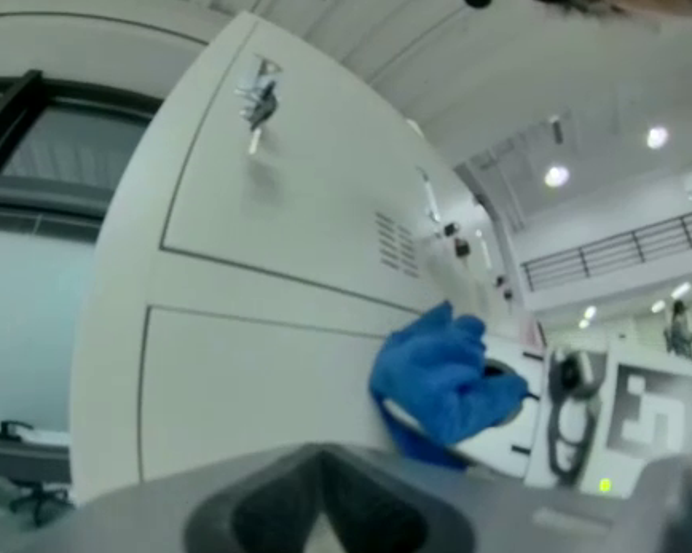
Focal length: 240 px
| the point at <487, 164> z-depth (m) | 4.13 |
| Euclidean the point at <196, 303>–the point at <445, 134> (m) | 1.87 |
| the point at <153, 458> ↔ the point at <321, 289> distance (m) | 0.14 |
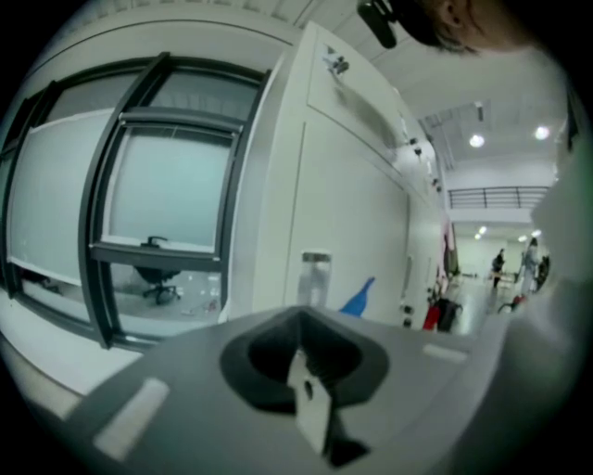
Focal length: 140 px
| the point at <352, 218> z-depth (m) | 0.17 |
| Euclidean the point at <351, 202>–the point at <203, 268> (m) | 0.77 |
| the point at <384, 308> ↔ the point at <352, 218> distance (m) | 0.21 |
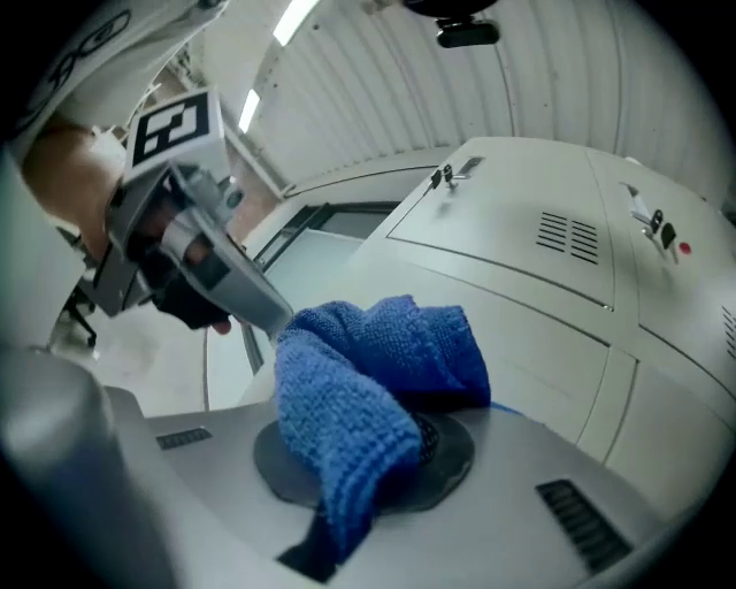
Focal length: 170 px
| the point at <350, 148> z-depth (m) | 1.74 |
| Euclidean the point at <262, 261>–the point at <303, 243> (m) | 0.90 |
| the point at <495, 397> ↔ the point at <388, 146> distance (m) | 2.10 |
